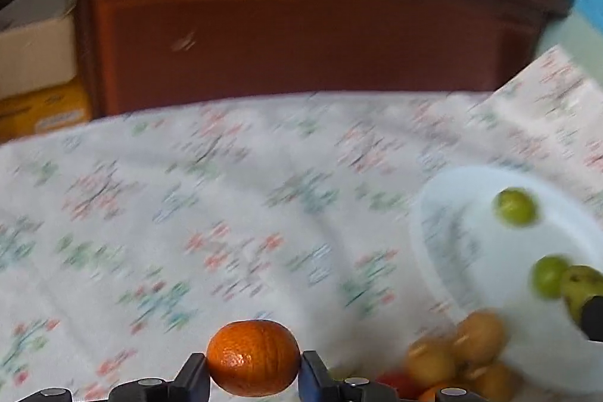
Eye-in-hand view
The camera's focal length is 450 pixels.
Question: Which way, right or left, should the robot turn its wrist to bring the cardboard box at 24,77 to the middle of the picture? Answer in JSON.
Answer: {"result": "left"}

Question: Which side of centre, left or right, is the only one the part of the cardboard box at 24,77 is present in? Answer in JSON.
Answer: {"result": "left"}

